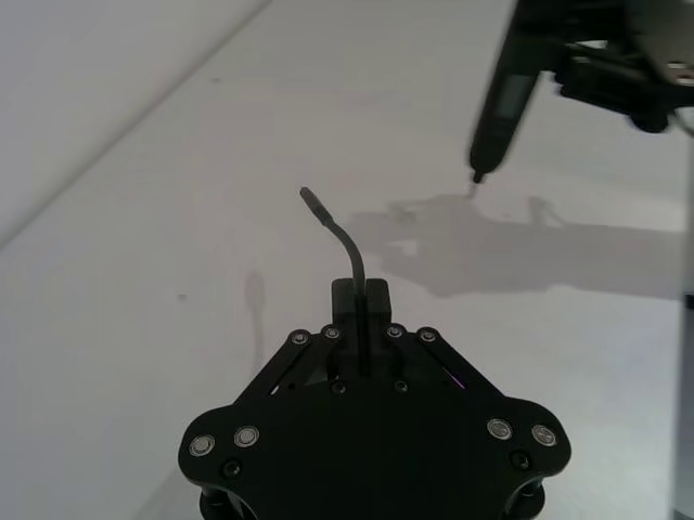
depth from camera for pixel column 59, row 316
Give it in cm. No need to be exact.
Maybe 33 centimetres.

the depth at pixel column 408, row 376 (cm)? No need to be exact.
Roughly 14 centimetres.

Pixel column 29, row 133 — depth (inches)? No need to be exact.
Looks like 15 inches.

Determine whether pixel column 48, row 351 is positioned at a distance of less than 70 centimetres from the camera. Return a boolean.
True

